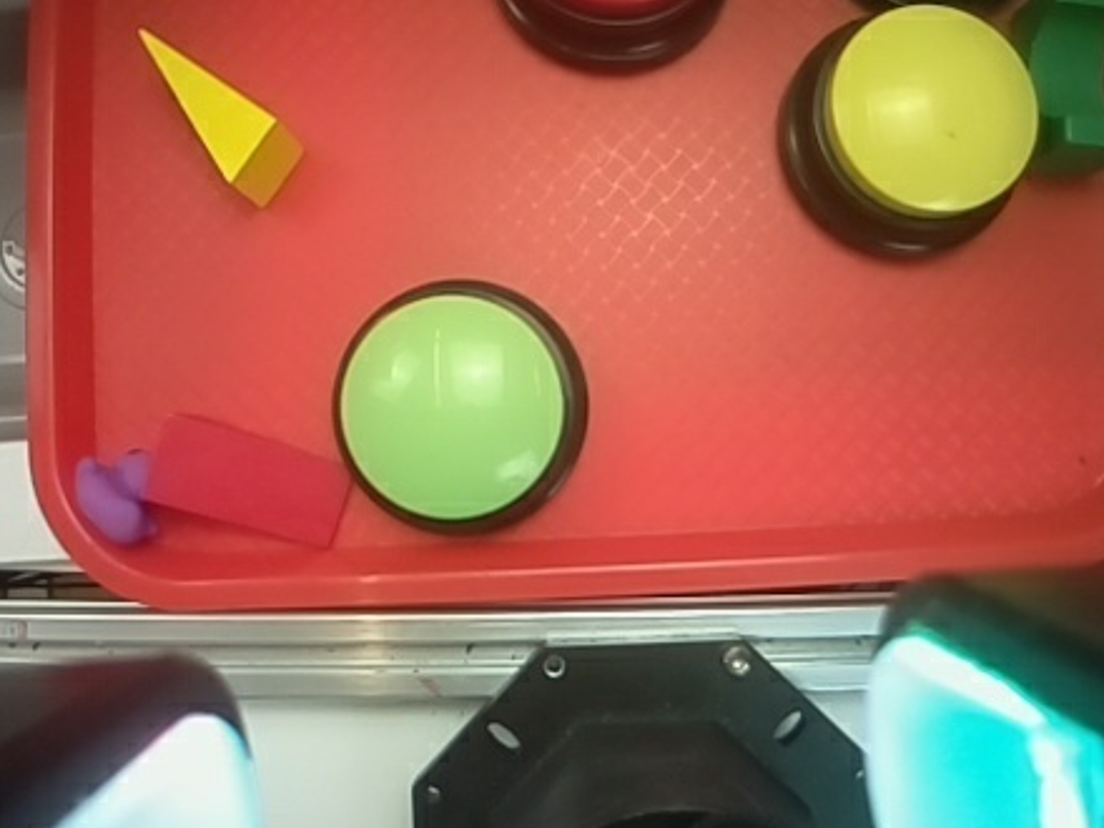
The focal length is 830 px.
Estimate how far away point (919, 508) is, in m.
0.290
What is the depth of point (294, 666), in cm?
28.2
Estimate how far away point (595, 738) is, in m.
0.255
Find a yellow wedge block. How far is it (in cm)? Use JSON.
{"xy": [222, 114], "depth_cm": 26.3}
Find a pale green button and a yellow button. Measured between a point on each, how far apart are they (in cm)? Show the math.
Pale green button: at (457, 405), depth ≈ 25.7 cm
Yellow button: at (929, 114), depth ≈ 26.0 cm
Gap in the image plane ≈ 17.7 cm
Depth gap = 26.0 − 25.7 = 0.3 cm
Straight-line distance = √(gap in the image plane² + depth gap²) = √(17.7² + 0.3²) = 17.7 cm
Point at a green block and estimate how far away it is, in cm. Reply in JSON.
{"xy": [1082, 71], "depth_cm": 27.8}
